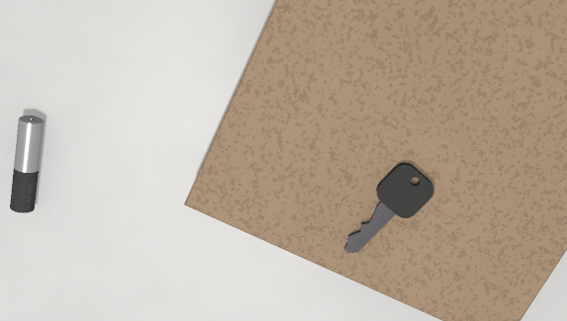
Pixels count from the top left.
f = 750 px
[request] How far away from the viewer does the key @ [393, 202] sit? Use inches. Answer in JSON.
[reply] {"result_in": 12.5}
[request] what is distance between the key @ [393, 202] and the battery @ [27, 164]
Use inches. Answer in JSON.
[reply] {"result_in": 6.4}
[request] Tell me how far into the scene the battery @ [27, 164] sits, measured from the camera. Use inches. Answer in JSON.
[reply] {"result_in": 13.6}
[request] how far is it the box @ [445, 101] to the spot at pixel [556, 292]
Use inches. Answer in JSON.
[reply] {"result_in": 4.7}
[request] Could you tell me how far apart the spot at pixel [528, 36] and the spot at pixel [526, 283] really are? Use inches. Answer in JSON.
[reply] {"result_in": 4.3}
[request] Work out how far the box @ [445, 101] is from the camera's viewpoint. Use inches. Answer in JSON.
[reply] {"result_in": 12.0}
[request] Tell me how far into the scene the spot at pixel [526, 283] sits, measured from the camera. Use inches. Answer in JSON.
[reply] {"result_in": 12.9}
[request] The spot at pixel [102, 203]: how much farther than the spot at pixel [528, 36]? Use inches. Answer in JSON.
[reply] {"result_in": 2.6}
